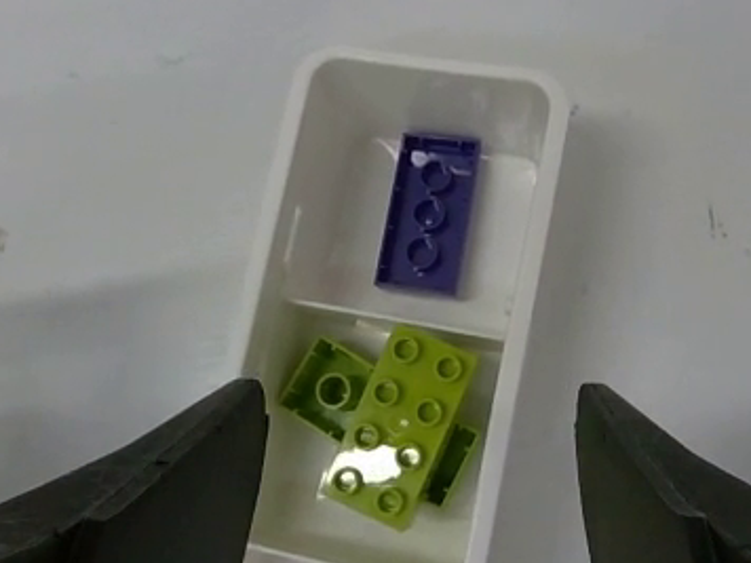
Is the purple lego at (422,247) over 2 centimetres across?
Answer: yes
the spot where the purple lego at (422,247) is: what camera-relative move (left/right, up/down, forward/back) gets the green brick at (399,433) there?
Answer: right: 0.6 centimetres, up: 6.5 centimetres and forward: 4.8 centimetres
